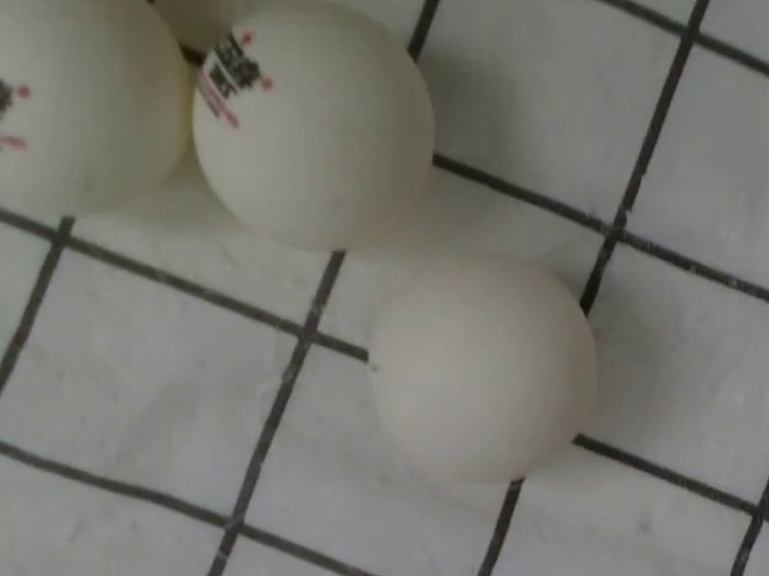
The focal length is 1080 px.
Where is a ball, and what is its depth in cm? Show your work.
Position in the image: (481, 360)
Opposite edges: (371, 370), (595, 370)
Apparent span = 595 - 371 = 224 px
True span ≈ 3.9 cm
Distance from the camera = focal length × true span / apparent span = 1080 × 3.9 / 224 = 18.8 cm
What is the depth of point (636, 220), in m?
0.212
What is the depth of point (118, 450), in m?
0.203
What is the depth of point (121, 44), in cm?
16.9
